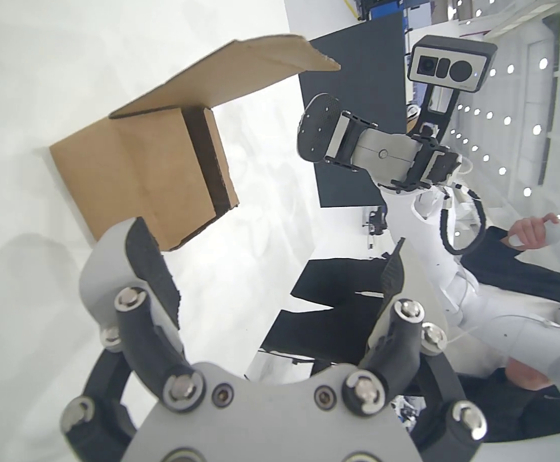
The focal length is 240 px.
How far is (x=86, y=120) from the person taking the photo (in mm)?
175

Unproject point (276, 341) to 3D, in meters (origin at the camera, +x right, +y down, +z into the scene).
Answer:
(-0.011, 0.399, 0.871)

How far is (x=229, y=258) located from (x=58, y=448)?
0.230 m

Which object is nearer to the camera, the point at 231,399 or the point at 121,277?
the point at 231,399

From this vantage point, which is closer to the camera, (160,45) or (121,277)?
(121,277)

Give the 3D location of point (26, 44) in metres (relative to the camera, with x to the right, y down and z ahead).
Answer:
(-0.171, -0.126, 0.137)

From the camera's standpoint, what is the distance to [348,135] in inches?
9.41

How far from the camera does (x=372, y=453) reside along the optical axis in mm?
50

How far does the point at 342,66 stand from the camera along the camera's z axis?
36.85 inches

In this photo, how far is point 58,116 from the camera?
15.8 cm

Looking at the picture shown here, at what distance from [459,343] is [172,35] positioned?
86.4 cm

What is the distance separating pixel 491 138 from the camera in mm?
5743

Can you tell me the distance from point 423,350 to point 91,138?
19.0cm

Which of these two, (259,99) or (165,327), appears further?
(259,99)

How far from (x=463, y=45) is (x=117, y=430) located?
0.330 meters

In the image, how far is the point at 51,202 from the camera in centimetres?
15.6

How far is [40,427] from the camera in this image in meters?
0.142

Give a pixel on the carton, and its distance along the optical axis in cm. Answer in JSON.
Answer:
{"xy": [149, 175], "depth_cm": 13.9}
